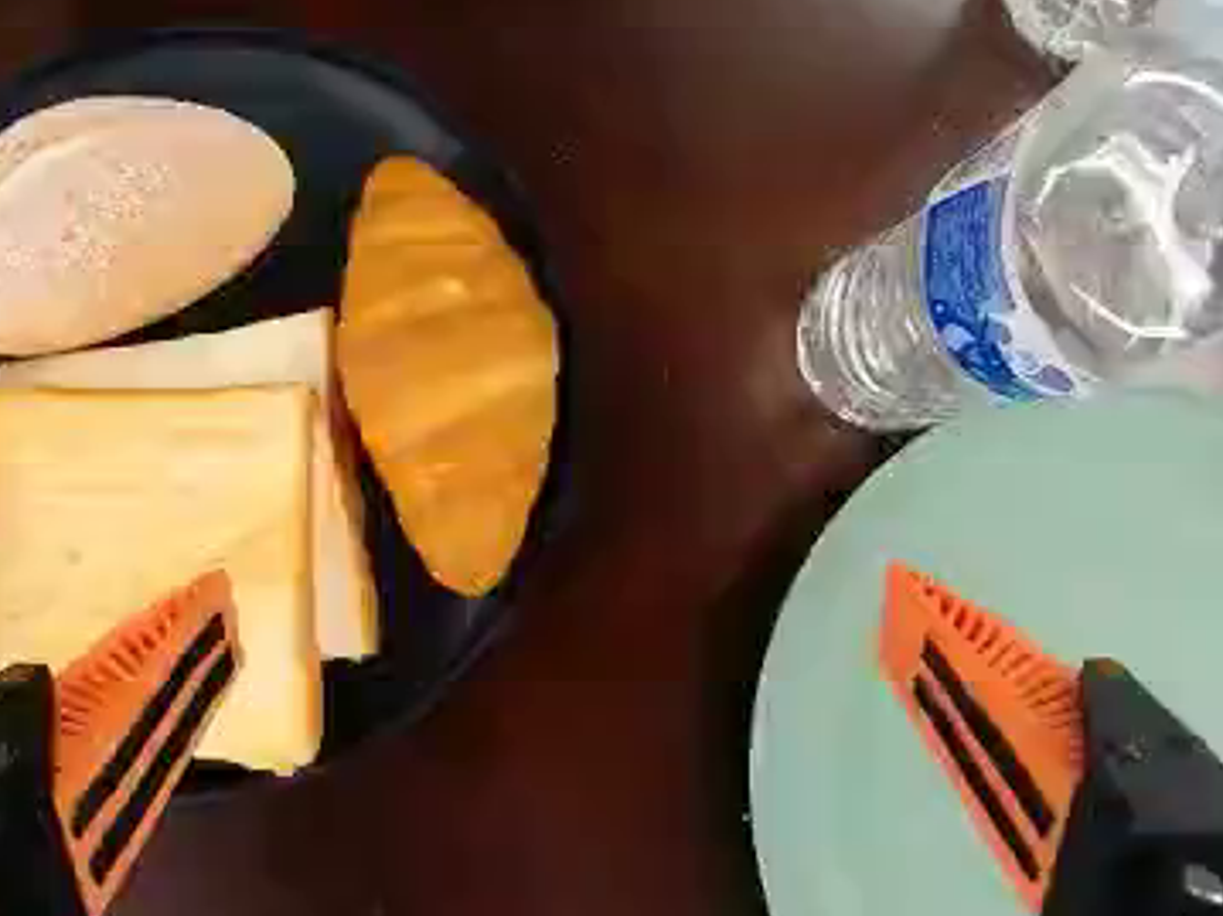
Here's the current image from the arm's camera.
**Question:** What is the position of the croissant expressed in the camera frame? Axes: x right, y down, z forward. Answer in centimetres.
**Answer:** (-3.4, -1.5, 23.6)

